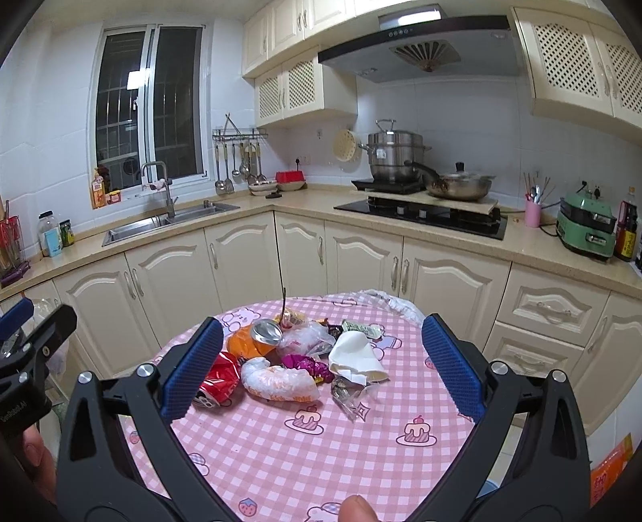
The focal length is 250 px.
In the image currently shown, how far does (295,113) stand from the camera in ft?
4.685

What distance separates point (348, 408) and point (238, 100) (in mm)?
2018

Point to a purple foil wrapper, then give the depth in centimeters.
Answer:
[307, 366], 34.2 centimeters

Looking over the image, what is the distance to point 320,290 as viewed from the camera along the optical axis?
130.7 centimetres

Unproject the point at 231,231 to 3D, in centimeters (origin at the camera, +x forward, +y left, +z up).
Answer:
(125.2, 48.2, 8.7)

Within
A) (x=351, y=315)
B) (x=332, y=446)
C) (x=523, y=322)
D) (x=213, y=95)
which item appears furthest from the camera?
(x=213, y=95)

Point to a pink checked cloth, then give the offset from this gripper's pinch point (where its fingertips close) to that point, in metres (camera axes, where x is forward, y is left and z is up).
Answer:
[301,458], offset (0.097, 0.028, -0.227)

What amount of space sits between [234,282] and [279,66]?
4.867 feet

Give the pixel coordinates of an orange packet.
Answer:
(610,470)

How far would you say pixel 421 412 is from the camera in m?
0.276

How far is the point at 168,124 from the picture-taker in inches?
53.74

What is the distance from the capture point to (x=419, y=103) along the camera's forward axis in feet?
3.804

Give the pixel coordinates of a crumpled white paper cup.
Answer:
[355, 353]

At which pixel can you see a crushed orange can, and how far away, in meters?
(257, 337), 0.362 meters

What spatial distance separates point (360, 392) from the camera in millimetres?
329

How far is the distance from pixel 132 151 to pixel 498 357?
231.4cm

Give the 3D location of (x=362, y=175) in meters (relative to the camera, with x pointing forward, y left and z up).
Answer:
(1.594, -0.262, 0.484)

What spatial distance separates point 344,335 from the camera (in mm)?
386

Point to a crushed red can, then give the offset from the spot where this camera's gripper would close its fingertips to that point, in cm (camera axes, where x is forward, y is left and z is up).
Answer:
[217, 382], offset (16.5, 15.2, -15.5)

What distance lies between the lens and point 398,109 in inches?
49.63

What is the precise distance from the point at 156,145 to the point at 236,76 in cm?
81.3

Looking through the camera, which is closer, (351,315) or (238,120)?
(351,315)

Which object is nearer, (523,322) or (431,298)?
(523,322)
